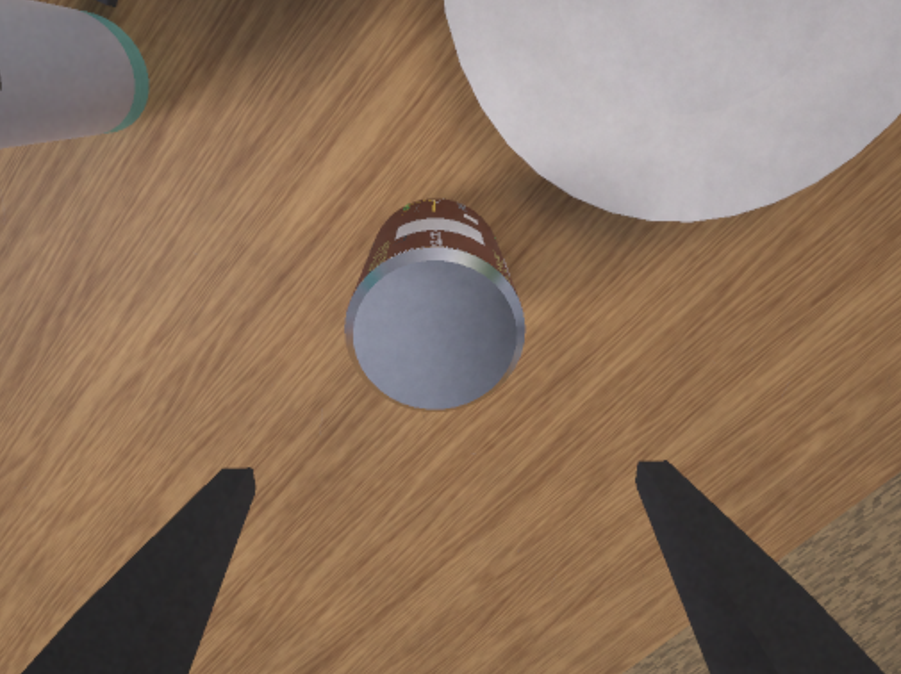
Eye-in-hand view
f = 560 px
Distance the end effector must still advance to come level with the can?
8.6 cm

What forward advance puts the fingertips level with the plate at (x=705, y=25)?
19.3 cm

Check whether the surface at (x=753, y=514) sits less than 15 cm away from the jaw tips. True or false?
false

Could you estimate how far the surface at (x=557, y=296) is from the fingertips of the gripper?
20.9 cm

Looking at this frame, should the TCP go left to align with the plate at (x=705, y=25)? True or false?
false

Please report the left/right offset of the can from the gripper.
left by 0.4 cm

